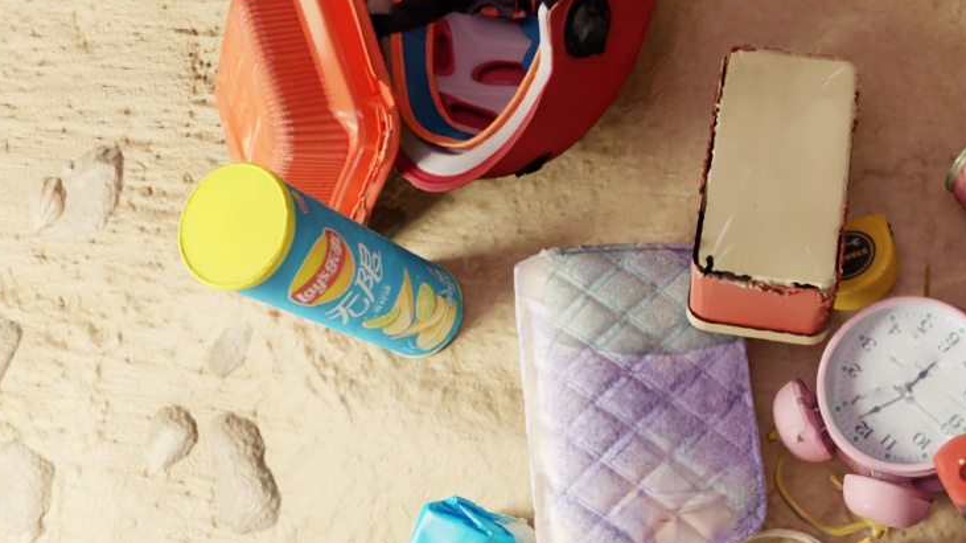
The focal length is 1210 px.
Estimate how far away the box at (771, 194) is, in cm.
70.1
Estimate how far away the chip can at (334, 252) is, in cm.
74.6
